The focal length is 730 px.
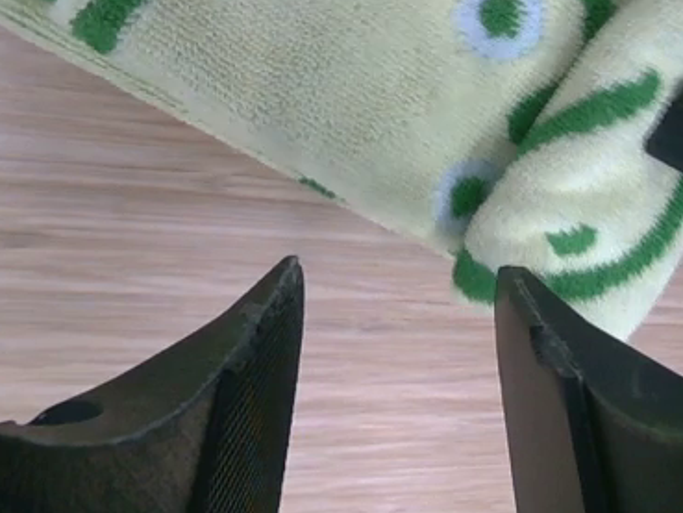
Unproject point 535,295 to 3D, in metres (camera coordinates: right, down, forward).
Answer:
(0.034, 0.007, 0.125)

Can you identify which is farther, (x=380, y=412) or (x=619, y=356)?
(x=380, y=412)

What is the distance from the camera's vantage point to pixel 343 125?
0.519ft

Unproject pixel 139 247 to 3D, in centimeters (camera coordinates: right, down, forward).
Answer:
(-4.9, -0.3, 18.6)

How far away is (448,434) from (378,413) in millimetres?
26

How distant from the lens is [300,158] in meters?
0.16

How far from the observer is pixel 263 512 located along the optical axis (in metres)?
0.11

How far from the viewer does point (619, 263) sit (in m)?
0.17

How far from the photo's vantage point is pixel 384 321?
8.18 inches

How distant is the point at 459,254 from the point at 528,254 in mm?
17

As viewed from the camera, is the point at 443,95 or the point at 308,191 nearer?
the point at 443,95

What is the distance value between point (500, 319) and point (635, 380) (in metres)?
0.06

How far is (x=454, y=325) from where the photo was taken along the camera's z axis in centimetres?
21.2

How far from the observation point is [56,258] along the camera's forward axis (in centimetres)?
18.4

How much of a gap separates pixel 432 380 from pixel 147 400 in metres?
0.15

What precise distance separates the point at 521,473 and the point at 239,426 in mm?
51

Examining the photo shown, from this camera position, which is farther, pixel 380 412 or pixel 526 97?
pixel 380 412

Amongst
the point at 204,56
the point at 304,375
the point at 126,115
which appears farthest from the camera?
the point at 304,375

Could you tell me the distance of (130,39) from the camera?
0.14 metres

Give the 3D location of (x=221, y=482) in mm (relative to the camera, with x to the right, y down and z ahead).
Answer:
(-13, 25, 86)

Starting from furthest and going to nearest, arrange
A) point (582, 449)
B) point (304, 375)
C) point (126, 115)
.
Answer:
point (304, 375) > point (126, 115) > point (582, 449)

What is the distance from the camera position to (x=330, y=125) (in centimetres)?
15.8

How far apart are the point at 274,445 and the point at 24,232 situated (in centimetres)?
9.5
